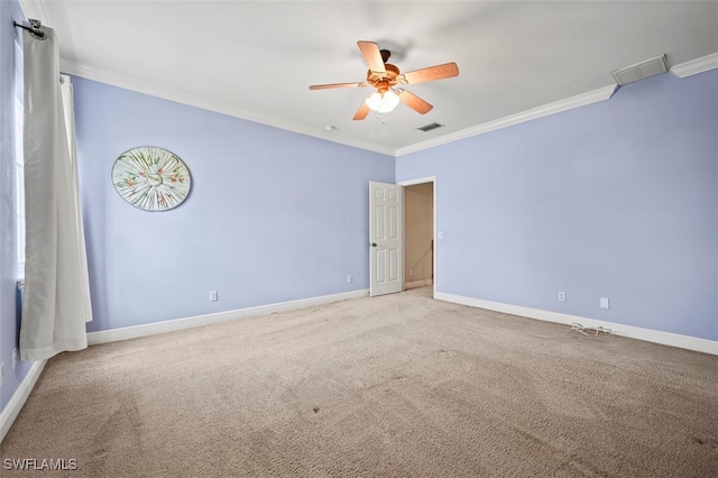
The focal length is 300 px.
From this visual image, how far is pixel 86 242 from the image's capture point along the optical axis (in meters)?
3.05

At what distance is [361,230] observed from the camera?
5.38m

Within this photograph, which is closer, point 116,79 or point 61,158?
point 61,158

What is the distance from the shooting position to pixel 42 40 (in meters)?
1.95

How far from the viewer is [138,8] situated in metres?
2.18

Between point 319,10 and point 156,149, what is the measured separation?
241 centimetres

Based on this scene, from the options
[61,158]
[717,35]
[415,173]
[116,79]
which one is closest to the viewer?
[61,158]

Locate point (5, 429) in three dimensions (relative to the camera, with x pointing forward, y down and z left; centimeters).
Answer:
(169, 106, 198)

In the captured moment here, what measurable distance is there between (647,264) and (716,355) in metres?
0.94

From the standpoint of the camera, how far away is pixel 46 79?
1.95m

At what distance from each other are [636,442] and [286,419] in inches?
77.8

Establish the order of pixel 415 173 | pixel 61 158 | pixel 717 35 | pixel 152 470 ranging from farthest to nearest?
1. pixel 415 173
2. pixel 717 35
3. pixel 61 158
4. pixel 152 470

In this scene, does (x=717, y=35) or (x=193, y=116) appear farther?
(x=193, y=116)

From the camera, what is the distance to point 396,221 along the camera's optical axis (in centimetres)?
581

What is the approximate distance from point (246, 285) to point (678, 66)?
5287 millimetres

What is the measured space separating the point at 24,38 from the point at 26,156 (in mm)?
755

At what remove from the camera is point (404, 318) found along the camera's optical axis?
4043 millimetres

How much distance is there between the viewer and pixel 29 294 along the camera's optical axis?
190 cm

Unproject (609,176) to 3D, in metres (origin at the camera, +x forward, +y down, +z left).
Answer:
(3.42, -0.71, -2.85)

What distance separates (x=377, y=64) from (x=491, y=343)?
111 inches

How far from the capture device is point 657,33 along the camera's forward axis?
8.04 ft

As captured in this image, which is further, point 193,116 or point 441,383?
point 193,116

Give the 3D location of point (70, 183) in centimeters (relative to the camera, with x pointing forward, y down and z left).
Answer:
(209, -39, 201)
